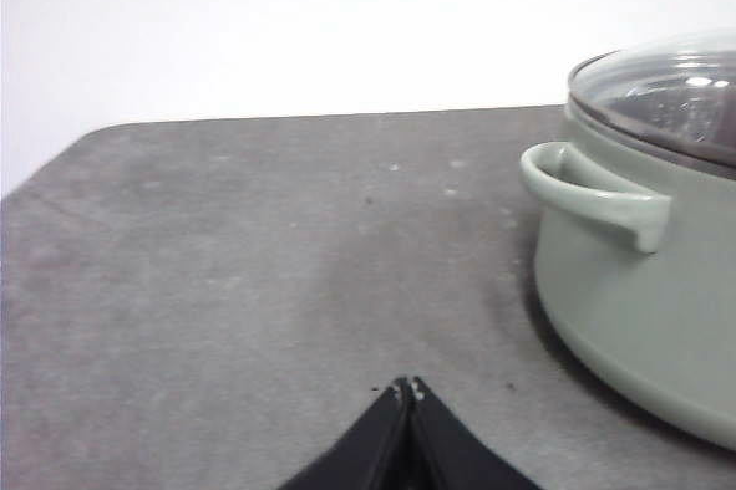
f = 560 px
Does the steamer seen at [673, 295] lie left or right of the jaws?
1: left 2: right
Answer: 2
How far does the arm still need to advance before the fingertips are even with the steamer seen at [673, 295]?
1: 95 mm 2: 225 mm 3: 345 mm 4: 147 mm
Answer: 1
